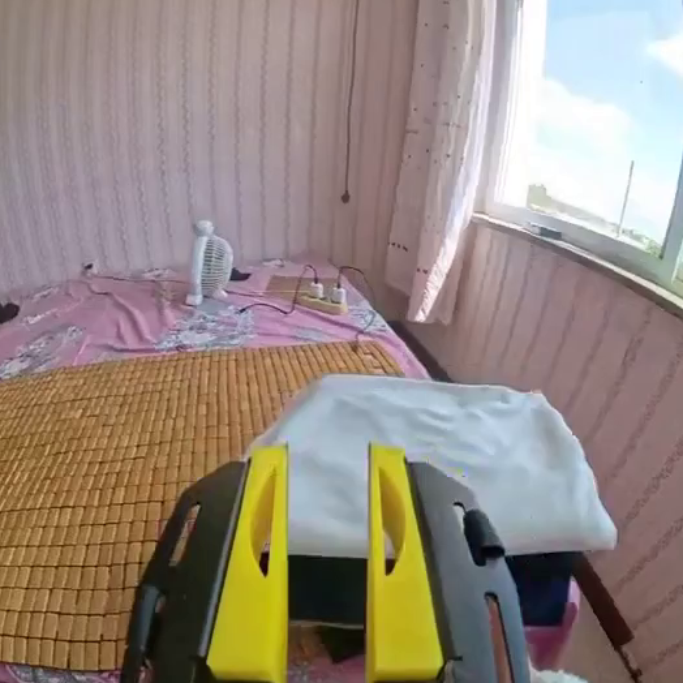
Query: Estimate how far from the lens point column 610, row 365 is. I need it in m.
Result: Around 1.062 meters.
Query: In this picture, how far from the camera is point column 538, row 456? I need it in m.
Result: Somewhere near 0.335 meters.
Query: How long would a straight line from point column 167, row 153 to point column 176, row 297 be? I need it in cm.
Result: I get 83.9 centimeters.
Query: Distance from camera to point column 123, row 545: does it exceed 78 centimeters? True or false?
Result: false
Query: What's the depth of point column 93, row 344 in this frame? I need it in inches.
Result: I'd say 42.1 inches.
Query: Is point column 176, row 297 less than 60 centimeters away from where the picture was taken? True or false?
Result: false
